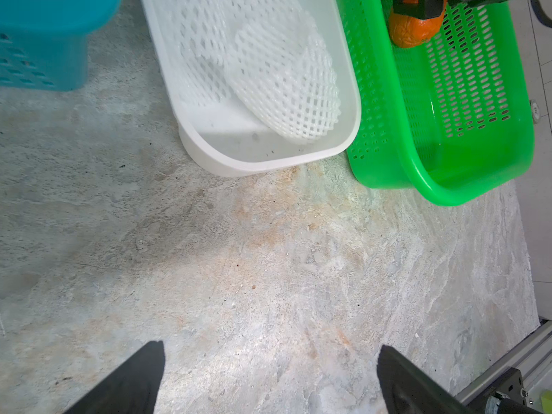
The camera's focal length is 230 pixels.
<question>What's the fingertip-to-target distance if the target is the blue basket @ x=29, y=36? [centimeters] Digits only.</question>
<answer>14.6</answer>
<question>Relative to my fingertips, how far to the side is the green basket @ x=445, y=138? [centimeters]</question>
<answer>26.7 to the right</answer>
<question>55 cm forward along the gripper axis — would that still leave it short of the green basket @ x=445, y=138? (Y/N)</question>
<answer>N.</answer>
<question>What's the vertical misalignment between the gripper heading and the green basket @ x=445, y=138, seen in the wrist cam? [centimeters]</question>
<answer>2.8 up</answer>
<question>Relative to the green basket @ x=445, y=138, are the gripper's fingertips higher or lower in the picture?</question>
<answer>Lower.</answer>
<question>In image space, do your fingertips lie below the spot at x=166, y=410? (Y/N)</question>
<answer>N.</answer>
